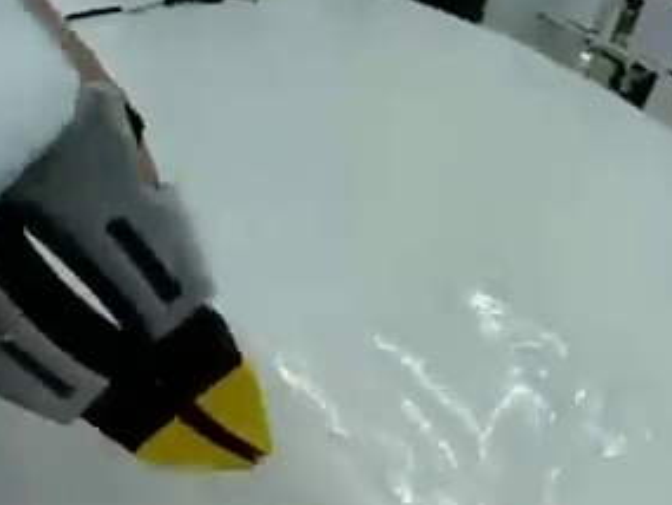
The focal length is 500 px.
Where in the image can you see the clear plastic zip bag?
(482,395)

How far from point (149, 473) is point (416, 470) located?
5.02 inches

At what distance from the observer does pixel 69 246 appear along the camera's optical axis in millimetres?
109

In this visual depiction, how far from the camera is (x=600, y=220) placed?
0.460m

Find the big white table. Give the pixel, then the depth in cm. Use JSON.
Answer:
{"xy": [602, 180], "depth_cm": 54.4}

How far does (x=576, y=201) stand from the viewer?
480 millimetres

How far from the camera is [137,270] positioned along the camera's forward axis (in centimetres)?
11.8

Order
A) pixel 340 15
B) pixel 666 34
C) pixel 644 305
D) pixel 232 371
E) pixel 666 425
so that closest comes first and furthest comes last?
pixel 232 371, pixel 666 425, pixel 644 305, pixel 340 15, pixel 666 34

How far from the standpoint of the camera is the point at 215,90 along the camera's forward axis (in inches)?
21.64

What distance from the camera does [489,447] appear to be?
0.773 feet

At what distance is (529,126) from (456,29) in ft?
2.089

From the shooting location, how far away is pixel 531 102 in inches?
29.07

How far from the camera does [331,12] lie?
1.016m

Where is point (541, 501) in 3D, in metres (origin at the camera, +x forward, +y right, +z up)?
(0.212, 0.104, -0.126)

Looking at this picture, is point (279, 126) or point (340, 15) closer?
point (279, 126)

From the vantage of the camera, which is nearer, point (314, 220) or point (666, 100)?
point (314, 220)

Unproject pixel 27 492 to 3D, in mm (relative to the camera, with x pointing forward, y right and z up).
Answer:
(175, -145, -105)

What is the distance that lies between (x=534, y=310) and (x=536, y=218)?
135 millimetres

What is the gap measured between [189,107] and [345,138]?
17.2 cm
